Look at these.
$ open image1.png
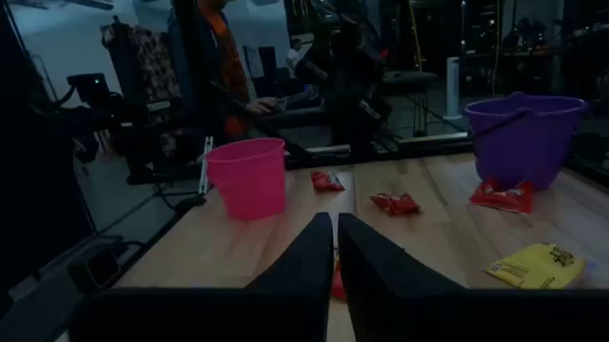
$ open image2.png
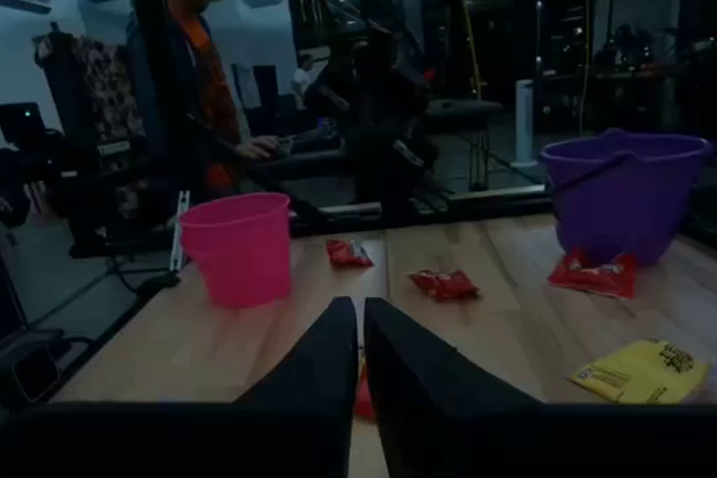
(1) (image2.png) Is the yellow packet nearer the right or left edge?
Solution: right
